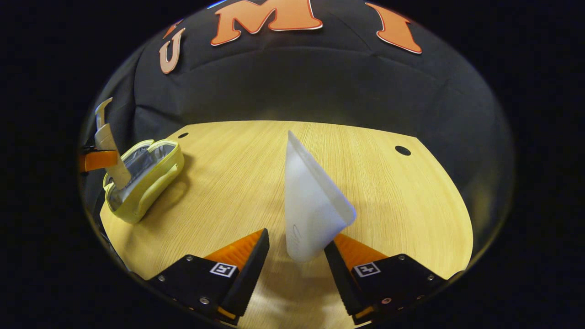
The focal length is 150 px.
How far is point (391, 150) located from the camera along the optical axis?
36.1 cm

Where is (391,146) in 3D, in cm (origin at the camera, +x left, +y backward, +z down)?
(-30.6, -37.5, -7.9)

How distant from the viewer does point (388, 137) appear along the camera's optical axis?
41.8cm

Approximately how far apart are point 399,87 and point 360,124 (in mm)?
221

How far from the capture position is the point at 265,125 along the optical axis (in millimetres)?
497

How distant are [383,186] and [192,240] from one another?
375mm

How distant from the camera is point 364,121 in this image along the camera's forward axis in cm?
44.1

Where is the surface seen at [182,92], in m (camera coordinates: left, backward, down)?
(0.499, -0.427, -0.395)

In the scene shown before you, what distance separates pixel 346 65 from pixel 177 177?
57.7 centimetres

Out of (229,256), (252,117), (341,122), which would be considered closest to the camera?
(229,256)

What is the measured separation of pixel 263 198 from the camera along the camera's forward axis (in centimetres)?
25.2

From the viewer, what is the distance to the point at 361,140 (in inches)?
15.66

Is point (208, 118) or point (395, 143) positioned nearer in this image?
point (395, 143)

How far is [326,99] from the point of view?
16.11 inches

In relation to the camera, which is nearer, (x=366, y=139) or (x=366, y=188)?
(x=366, y=188)

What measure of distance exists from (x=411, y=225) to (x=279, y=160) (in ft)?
1.05

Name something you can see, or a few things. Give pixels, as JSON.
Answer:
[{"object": "white tube", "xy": [311, 205]}]

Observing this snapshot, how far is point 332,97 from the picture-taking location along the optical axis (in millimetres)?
398
